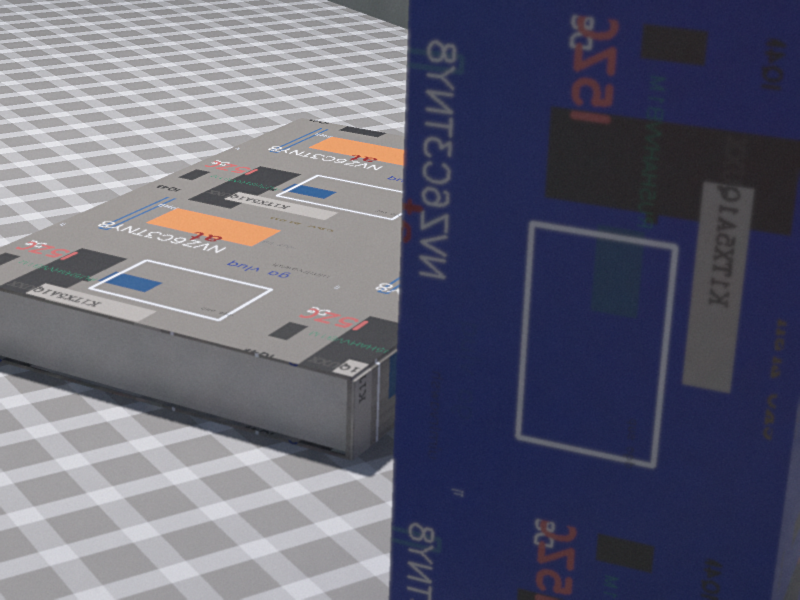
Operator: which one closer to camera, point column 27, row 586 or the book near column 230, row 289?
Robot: Comparing how far point column 27, row 586 and the book near column 230, row 289 are from the camera, the nearer is point column 27, row 586.
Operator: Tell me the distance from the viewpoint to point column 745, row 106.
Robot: Seen from the camera, point column 745, row 106 lies at a depth of 246 mm.
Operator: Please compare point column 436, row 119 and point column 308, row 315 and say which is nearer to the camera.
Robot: Measured from the camera, the closer of point column 436, row 119 and point column 308, row 315 is point column 436, row 119.
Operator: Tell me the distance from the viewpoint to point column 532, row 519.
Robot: Looking through the camera, point column 532, row 519 is about 286 mm away.
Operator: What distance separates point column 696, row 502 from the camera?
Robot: The range from the camera to point column 696, row 502 is 272 mm.
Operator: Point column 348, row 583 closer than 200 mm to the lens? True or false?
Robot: False
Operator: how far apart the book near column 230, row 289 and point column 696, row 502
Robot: The book near column 230, row 289 and point column 696, row 502 sit about 209 mm from each other.
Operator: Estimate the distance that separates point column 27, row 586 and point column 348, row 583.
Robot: From point column 27, row 586 to point column 348, row 583 it is 70 mm.
